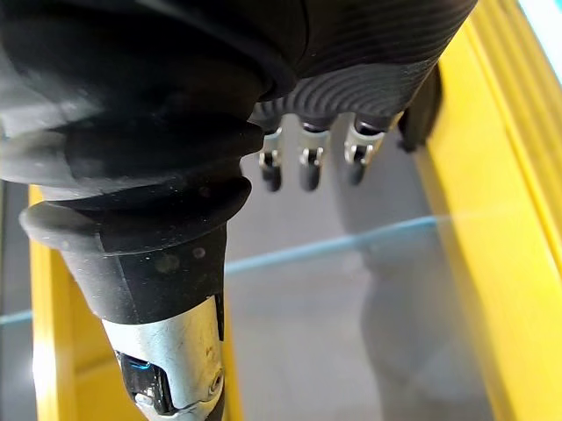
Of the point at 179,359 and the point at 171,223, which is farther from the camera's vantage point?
the point at 179,359

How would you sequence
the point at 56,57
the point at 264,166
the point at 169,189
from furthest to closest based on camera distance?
1. the point at 264,166
2. the point at 169,189
3. the point at 56,57

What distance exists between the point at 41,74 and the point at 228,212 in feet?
0.145

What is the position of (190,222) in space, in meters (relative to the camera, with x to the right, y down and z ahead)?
(-0.021, 0.000, 0.065)

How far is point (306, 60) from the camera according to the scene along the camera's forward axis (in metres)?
0.077

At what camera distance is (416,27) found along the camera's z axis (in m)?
0.074

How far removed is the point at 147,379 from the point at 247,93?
0.091 metres

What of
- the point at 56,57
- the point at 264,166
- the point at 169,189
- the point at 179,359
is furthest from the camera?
the point at 264,166

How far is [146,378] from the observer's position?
0.281ft

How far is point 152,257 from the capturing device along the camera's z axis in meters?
0.068

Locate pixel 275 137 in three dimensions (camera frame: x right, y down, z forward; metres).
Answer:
(0.001, -0.048, 0.151)

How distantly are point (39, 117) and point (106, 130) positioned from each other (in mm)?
12

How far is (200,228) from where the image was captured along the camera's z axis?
6.7cm

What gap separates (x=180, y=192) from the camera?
0.214 feet

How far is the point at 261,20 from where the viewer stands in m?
0.051

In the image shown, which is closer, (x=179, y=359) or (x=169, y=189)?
(x=169, y=189)

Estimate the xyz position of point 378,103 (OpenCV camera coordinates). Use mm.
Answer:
(42, -48, 109)

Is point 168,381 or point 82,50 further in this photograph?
point 168,381

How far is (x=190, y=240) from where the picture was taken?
0.071 m

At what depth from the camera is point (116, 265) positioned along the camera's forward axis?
6.7cm

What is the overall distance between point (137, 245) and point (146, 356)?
43mm

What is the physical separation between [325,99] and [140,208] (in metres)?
0.081

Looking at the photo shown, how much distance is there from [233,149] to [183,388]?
0.271 ft
